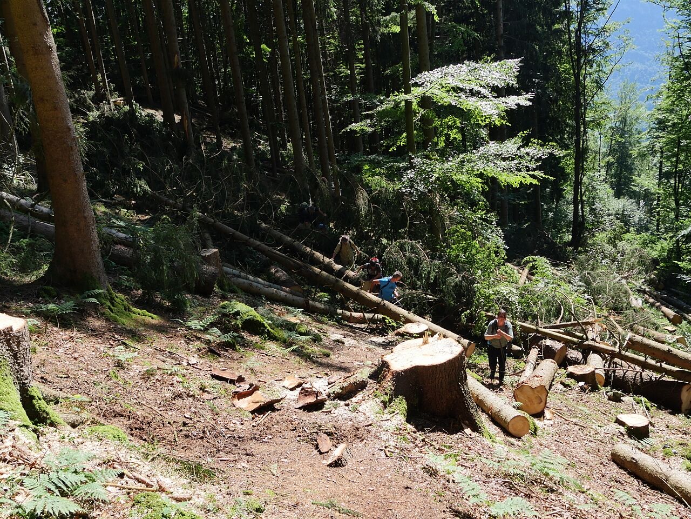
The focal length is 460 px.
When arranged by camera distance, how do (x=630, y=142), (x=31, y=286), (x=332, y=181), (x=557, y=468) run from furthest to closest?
(x=630, y=142) → (x=332, y=181) → (x=31, y=286) → (x=557, y=468)

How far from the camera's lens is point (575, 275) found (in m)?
15.5

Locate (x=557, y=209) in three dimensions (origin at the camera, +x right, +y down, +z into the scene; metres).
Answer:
(12.40, -2.92, 27.05)

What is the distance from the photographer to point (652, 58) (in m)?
26.2

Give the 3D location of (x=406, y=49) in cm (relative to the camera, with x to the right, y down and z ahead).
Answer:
(177, -610, 1344)

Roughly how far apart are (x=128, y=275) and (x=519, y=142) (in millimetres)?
9911

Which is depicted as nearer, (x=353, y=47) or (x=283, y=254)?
(x=283, y=254)

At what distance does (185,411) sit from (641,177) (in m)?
49.9

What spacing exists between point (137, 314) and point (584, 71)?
2531 centimetres

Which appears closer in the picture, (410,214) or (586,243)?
(410,214)

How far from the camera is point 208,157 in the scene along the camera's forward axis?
13508 millimetres

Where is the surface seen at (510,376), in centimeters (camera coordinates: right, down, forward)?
(318, 224, 888)

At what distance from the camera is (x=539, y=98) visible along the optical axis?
22734 mm

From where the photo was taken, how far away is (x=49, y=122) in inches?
220

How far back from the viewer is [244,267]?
36.4 ft

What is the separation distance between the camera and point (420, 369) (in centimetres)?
539

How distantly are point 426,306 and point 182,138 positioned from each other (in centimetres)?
916

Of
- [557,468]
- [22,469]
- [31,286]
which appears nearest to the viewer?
[22,469]

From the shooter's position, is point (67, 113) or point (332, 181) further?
point (332, 181)

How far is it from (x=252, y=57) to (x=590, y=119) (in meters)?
21.4

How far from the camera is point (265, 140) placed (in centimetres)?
2367

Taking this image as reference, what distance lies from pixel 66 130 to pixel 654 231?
94.1ft

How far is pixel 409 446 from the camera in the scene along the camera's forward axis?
4.73 metres
